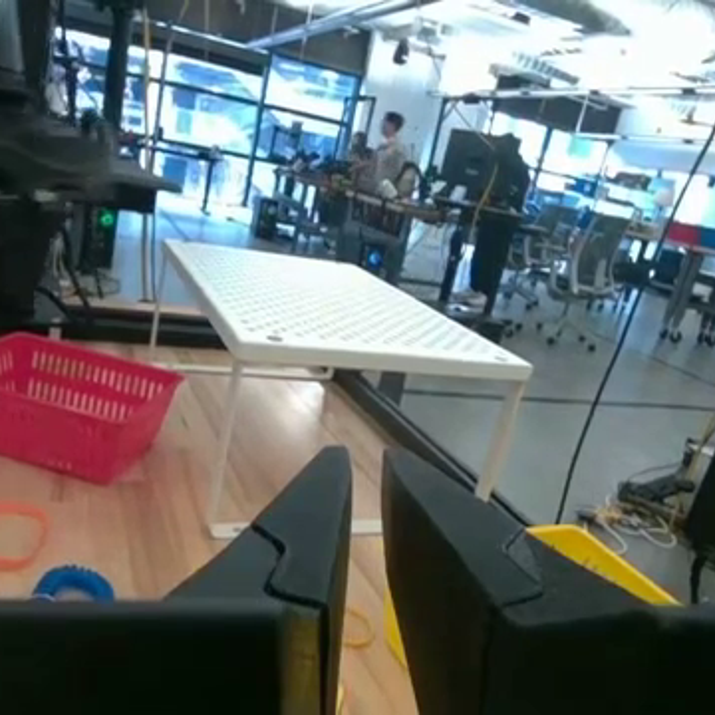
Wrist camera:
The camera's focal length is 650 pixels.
Pushing it away from the image centre, which direction does the red basket near (88, 428) go: left or right? Answer: left
In the picture, is moving to the red basket near (88, 428) from the centre a move away from or towards the left edge? Answer: towards
